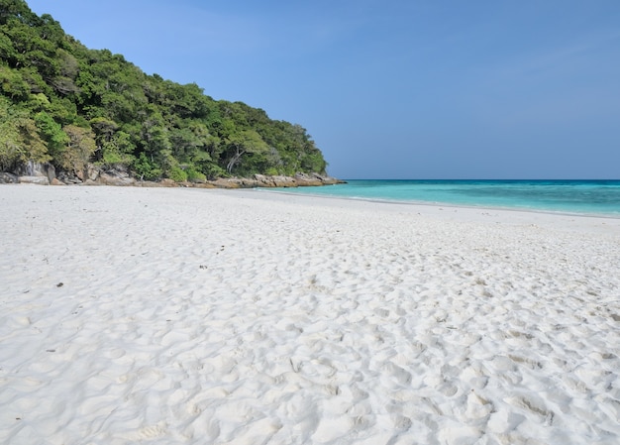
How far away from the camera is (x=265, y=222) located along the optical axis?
10969 mm

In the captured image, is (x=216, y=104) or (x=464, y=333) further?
(x=216, y=104)

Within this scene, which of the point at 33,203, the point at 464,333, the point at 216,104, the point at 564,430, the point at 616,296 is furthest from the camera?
the point at 216,104

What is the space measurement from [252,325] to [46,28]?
52355 mm

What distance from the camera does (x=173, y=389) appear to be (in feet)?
8.36

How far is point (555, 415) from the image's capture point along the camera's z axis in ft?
7.93

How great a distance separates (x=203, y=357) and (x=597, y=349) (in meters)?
4.04

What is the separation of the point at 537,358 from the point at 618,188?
81.1 metres

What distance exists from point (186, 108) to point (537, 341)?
58491mm

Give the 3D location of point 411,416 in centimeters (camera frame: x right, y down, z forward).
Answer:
(75, 144, 236)

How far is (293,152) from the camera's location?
76875mm

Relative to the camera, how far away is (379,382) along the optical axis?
108 inches

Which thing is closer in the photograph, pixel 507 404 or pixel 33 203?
pixel 507 404

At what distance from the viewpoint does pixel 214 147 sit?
53.7 metres

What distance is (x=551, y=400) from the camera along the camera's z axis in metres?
2.59

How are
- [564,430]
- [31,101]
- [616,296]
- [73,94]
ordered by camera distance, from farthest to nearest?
1. [73,94]
2. [31,101]
3. [616,296]
4. [564,430]

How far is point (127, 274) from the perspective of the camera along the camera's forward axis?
5141 mm

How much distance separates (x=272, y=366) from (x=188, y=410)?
81 cm

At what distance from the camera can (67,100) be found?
3516 centimetres

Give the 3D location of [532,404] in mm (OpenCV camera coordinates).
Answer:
(1761, 1444, 2531)

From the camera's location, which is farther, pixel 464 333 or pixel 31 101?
pixel 31 101

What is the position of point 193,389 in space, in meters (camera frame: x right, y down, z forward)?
(-0.93, 1.34, 2.56)

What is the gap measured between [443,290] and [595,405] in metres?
2.40
